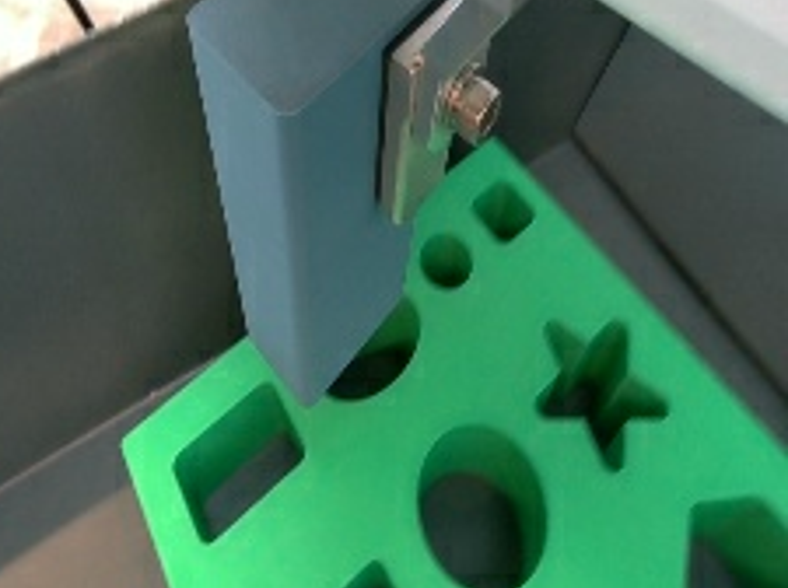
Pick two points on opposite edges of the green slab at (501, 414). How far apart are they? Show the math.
True size ≈ 26.0 cm
Endpoints: (155, 414), (747, 414)
Apparent size = 747 - 155 = 592 px
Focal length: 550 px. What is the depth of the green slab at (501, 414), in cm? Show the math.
Distance = focal length * true size / apparent size = 550 * 26.0 / 592 = 24.2 cm
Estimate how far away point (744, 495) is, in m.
0.218
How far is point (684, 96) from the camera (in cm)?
31.7
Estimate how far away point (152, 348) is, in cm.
30.1
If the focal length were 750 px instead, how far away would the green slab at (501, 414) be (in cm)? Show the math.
Distance = focal length * true size / apparent size = 750 * 26.0 / 592 = 32.9 cm
